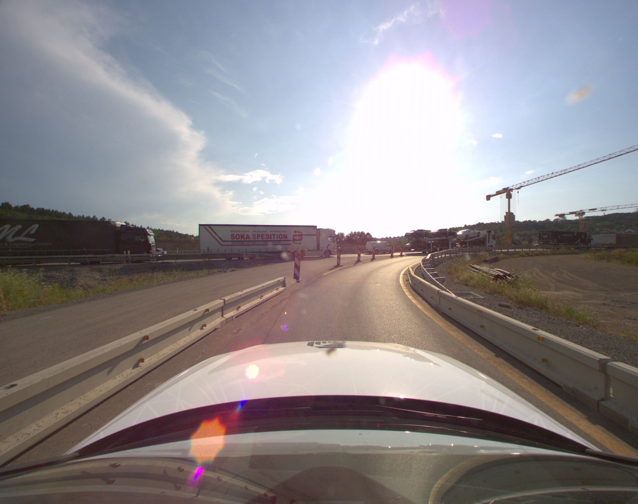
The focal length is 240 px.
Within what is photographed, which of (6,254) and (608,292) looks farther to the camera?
(6,254)

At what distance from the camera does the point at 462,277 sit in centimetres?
1196

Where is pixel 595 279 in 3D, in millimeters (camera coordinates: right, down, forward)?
(17209, 1835, 15093)

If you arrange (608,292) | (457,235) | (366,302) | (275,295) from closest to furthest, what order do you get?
(366,302)
(275,295)
(608,292)
(457,235)

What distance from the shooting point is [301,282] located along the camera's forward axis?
1099 centimetres

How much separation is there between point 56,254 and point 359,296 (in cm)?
2854

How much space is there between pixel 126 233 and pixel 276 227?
14689 mm

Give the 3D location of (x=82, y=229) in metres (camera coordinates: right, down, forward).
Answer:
(-22.23, -1.90, 22.04)

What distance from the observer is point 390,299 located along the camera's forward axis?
754 cm

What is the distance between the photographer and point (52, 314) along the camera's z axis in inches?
212

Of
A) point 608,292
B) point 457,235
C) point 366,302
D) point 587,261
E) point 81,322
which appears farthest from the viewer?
point 457,235

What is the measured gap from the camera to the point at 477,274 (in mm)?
11055

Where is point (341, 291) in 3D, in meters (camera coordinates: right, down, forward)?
(0.67, 1.49, 8.83)

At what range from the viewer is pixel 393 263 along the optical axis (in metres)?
22.1

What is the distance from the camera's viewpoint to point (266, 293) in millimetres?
7305

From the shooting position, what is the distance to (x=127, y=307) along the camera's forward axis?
6.03m

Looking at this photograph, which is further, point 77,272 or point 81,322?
point 77,272

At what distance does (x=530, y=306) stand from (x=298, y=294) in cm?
691

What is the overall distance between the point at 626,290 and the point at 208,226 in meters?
31.7

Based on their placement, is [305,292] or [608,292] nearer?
[305,292]

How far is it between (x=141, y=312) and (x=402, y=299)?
7.03 meters

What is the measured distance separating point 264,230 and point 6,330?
24302mm

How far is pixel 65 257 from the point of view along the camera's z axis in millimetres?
19409
